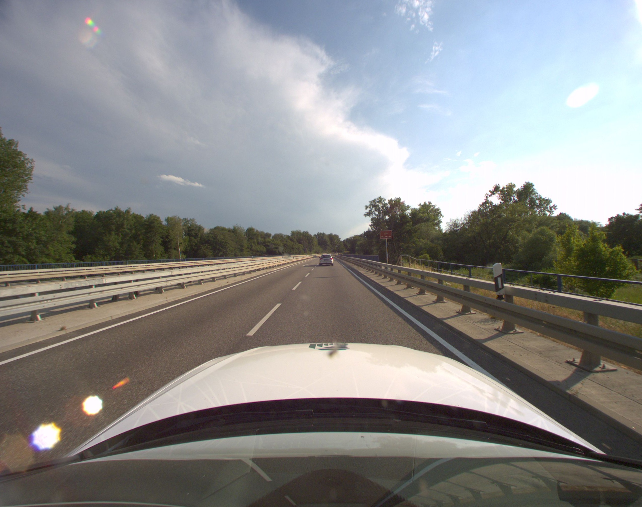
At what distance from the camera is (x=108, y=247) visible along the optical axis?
232 ft

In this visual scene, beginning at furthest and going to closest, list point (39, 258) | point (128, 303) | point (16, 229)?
point (39, 258) → point (16, 229) → point (128, 303)

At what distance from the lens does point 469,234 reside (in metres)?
65.0

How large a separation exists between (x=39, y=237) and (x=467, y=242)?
300ft

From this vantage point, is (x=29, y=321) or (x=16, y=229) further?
(x=16, y=229)

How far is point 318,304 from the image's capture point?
7.03 metres

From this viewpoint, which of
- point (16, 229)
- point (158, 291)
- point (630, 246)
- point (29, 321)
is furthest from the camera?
point (630, 246)

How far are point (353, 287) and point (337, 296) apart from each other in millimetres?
2474

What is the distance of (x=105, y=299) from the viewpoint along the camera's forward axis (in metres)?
8.15

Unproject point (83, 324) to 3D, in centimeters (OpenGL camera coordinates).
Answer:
(-521, -155, -517)

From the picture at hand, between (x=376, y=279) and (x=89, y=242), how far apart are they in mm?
103457

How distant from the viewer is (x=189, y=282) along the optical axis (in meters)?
12.8

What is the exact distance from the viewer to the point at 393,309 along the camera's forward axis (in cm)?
634

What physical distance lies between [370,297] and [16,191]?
65.1m

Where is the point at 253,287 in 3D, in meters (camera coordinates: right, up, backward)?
(-3.34, -1.61, -11.16)

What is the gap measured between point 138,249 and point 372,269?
8693cm

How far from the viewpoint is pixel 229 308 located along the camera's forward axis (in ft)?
21.9

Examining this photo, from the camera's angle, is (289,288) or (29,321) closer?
(29,321)

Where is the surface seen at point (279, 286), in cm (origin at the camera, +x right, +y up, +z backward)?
(-218, -160, -1147)

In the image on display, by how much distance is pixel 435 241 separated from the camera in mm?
69064

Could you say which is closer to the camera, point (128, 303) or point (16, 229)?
point (128, 303)

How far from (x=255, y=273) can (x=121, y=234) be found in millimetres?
82927

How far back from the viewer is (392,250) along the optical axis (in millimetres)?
59359
